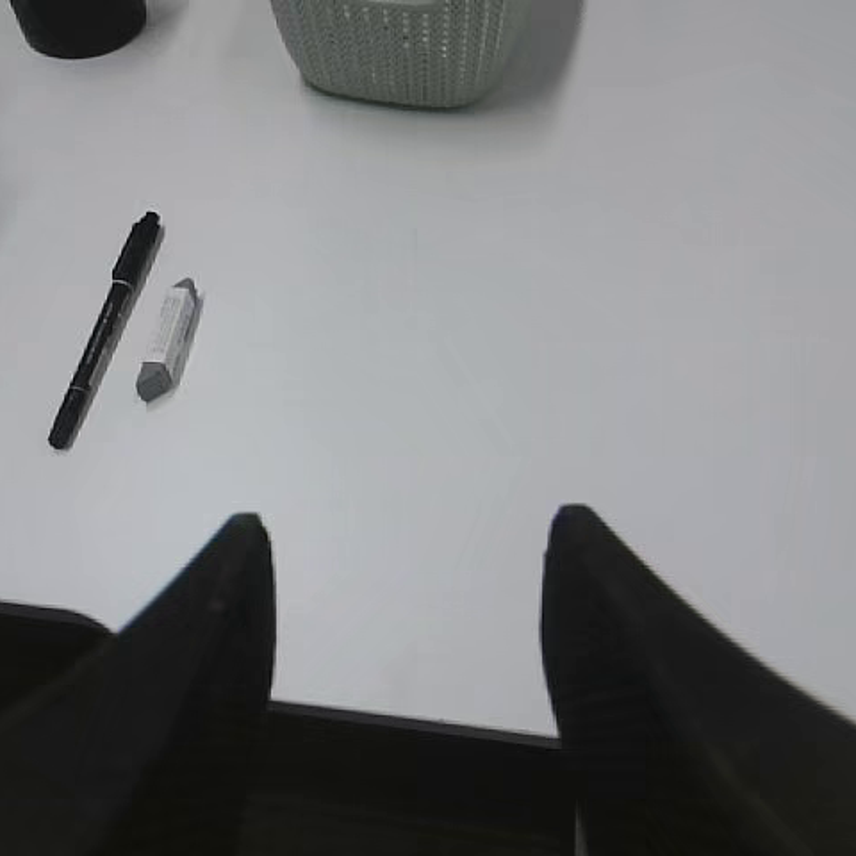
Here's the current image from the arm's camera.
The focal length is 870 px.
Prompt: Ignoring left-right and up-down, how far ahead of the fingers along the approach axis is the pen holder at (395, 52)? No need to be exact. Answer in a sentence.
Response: Looking down the gripper's axis, the fingertips are behind the pen holder at (395, 52) by 41 cm.

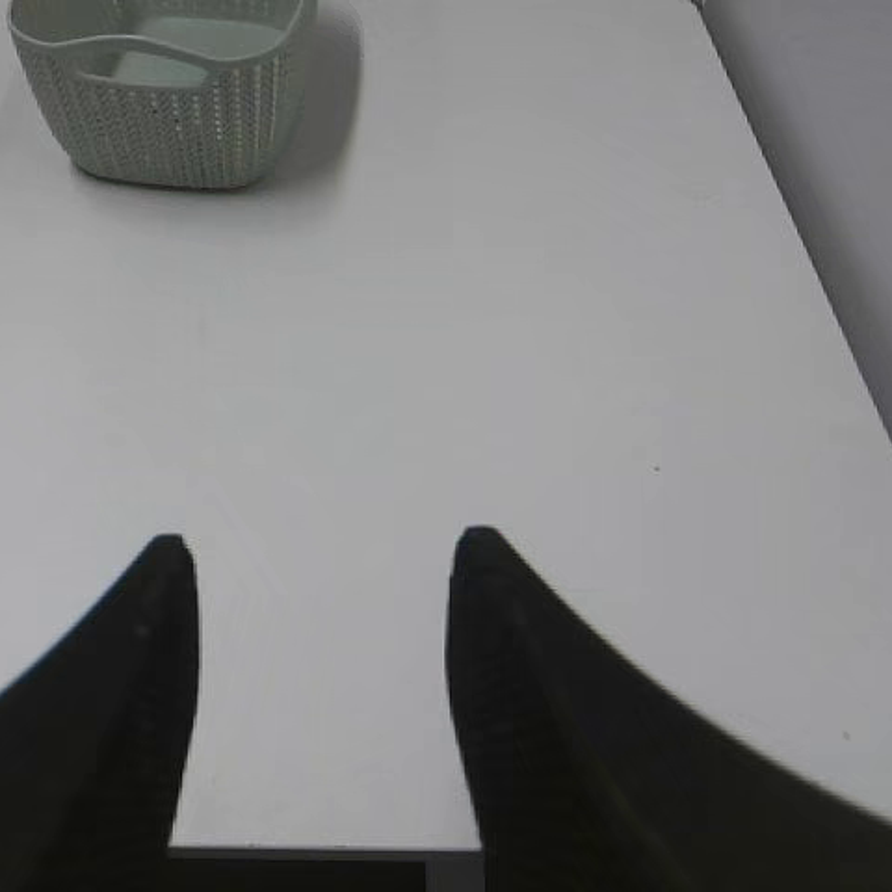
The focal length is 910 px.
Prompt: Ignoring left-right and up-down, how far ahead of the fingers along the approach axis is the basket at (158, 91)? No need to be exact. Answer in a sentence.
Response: Looking down the gripper's axis, the fingertips are behind the basket at (158, 91) by 38 cm.

